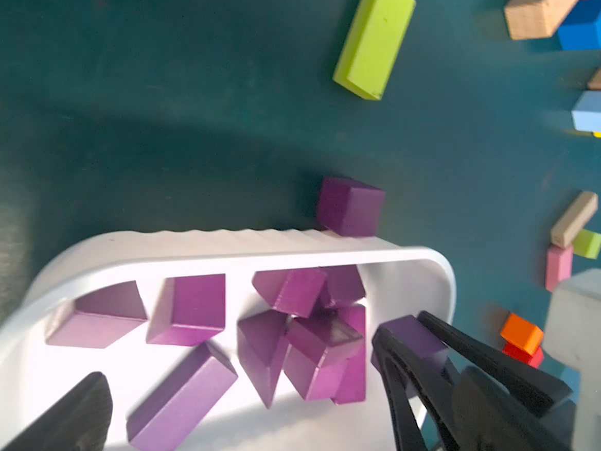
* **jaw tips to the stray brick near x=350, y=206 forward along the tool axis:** 11.5cm
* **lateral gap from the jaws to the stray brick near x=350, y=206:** 4.1cm right
